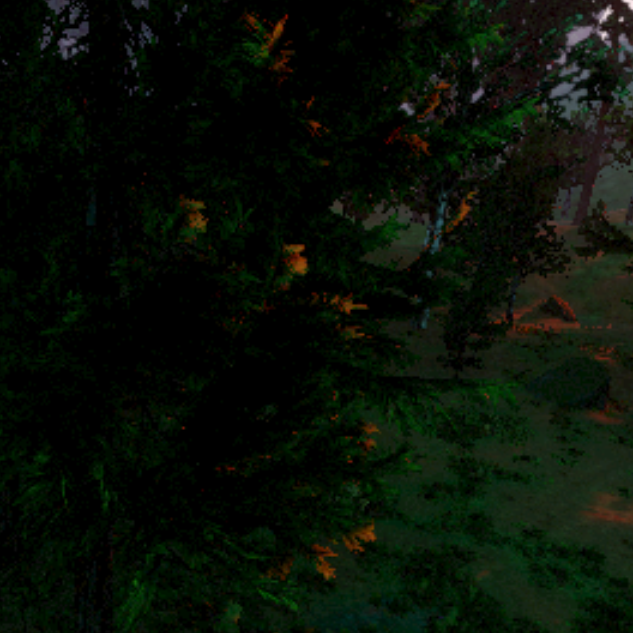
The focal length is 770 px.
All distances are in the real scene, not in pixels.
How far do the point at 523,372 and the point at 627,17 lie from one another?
3897 centimetres

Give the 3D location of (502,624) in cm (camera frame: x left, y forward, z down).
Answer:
(-324, 1286, 544)

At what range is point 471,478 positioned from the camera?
19736 millimetres

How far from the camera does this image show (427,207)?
154 ft

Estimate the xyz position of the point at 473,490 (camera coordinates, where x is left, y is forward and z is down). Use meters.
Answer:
(-3.87, 18.91, 4.46)

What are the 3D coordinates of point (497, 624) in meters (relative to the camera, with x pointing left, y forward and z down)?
(-3.15, 12.84, 5.43)

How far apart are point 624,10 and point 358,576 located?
6315cm

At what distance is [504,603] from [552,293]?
36489 millimetres

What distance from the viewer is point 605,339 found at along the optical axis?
39.9m

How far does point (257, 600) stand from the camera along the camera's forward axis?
40.5ft

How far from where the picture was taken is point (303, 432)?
13.7 feet

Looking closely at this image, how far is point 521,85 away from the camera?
66.6 meters

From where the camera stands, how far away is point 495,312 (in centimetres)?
4254

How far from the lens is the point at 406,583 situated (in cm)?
1379

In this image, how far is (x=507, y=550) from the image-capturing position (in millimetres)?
15814
